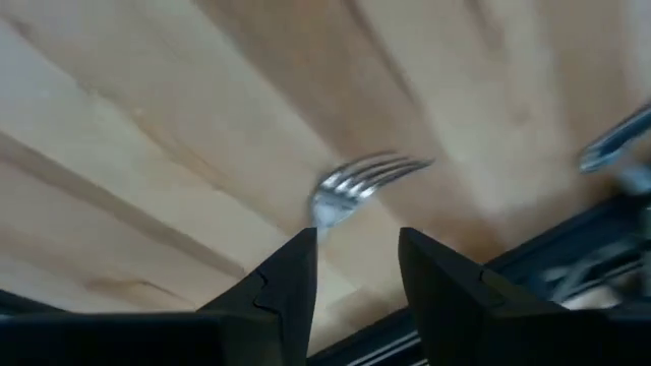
Depth reading at the spot at <446, 79>?
(a) 0.272 metres
(b) 0.074 metres
(c) 0.142 metres
(d) 0.522 metres
Answer: (c) 0.142 metres
I'd like the distance from the camera to the spot at <605, 222>.
(a) 0.080 metres
(b) 0.130 metres
(c) 0.346 metres
(d) 0.212 metres
Answer: (d) 0.212 metres
how far away is the spot at <109, 300> from the camera in this shot
(a) 0.046 metres
(b) 0.096 metres
(c) 0.423 metres
(d) 0.201 metres
Answer: (d) 0.201 metres
Check if the spot at <483, 228> is closer to camera than the spot at <198, 125>.
(a) No
(b) Yes
Answer: (a) No
Range to the spot at <78, 154>?
(a) 0.138 metres
(b) 0.278 metres
(c) 0.558 metres
Answer: (a) 0.138 metres
I'm wondering how far the spot at <605, 222> is from the spot at <78, 154>.
(a) 0.194 metres
(b) 0.296 metres
Answer: (b) 0.296 metres
Tell me the distance from the viewpoint to the spot at <467, 84>.
(a) 0.042 metres
(b) 0.078 metres
(c) 0.145 metres
Answer: (c) 0.145 metres
